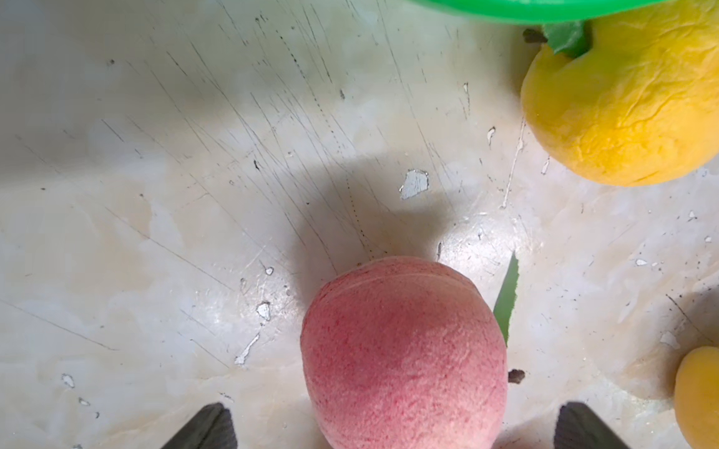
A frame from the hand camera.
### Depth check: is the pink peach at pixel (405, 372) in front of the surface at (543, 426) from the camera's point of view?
Yep

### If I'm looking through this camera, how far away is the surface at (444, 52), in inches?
6.3 in

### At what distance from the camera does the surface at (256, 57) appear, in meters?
0.147 m

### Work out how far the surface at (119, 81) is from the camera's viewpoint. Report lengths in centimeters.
14.0 cm

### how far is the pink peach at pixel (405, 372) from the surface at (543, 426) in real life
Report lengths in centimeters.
17.1 cm

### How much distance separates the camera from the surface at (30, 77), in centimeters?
13.5 cm

